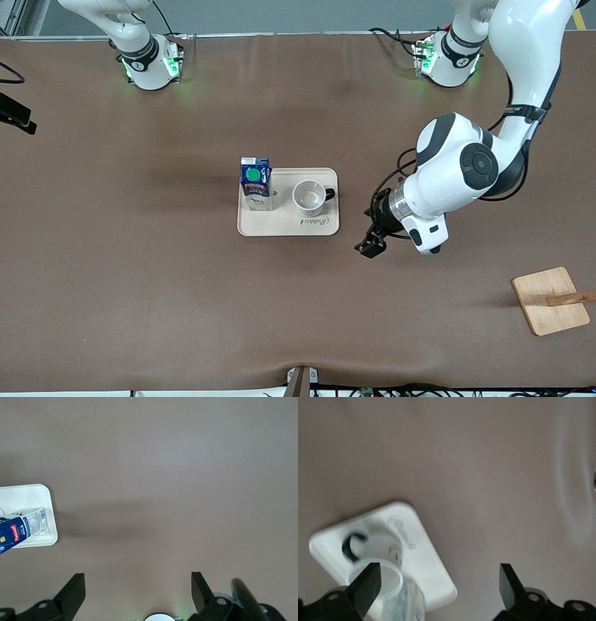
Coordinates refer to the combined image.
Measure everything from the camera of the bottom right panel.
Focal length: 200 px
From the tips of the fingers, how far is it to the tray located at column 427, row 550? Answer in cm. 28.5
